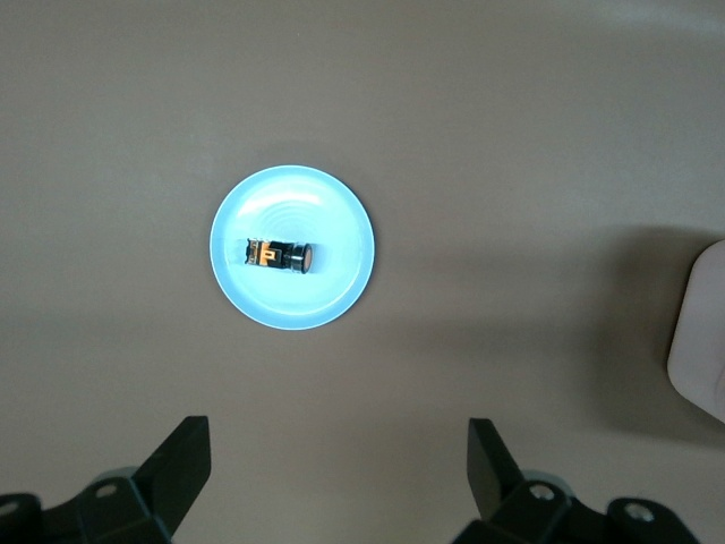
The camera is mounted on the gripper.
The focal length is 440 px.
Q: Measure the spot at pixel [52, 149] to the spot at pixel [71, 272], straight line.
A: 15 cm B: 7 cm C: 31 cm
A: A: 15 cm
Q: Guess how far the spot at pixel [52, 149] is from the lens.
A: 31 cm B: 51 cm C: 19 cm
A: B: 51 cm
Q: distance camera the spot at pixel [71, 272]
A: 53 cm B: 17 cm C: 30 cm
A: A: 53 cm
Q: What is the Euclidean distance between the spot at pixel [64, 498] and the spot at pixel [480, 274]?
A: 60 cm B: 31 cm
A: A: 60 cm
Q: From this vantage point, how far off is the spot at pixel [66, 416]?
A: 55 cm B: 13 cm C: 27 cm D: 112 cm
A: A: 55 cm
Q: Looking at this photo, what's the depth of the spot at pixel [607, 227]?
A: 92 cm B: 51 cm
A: B: 51 cm
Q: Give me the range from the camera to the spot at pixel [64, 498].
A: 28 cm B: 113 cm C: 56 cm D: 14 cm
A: C: 56 cm
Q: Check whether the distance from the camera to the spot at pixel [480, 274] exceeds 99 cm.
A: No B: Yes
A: A: No
